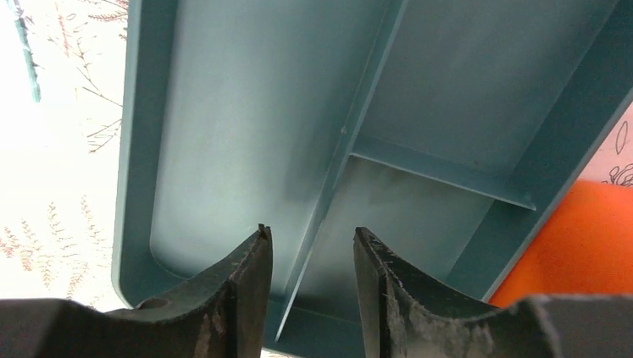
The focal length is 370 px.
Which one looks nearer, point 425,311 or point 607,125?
point 425,311

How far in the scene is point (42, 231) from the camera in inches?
7.15

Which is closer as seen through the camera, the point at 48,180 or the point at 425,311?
the point at 425,311

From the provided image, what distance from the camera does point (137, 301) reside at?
165 mm

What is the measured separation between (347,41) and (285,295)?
124 millimetres

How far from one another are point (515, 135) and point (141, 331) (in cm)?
15.0

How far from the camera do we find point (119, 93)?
0.149 meters

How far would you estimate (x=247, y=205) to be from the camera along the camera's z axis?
16.8cm

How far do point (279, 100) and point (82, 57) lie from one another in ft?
0.259

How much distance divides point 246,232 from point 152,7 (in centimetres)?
10.1

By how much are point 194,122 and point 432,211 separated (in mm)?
110

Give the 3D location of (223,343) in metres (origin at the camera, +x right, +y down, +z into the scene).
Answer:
(-0.018, 0.031, 0.068)

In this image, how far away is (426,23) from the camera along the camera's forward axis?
0.430ft

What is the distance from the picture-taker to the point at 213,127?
152 millimetres

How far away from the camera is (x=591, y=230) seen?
0.413ft

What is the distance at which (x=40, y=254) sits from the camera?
18.8 cm

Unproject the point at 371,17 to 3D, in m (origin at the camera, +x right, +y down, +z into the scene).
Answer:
(0.019, -0.057, 0.131)

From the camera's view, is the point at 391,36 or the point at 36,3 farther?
the point at 36,3

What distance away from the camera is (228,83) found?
143mm

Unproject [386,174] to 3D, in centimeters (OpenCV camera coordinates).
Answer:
(3.0, -0.2, 15.8)

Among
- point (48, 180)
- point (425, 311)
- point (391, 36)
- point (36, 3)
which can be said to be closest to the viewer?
point (425, 311)

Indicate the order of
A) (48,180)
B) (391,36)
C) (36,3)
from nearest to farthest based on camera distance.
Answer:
(391,36) < (36,3) < (48,180)

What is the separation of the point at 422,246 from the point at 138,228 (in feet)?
0.427
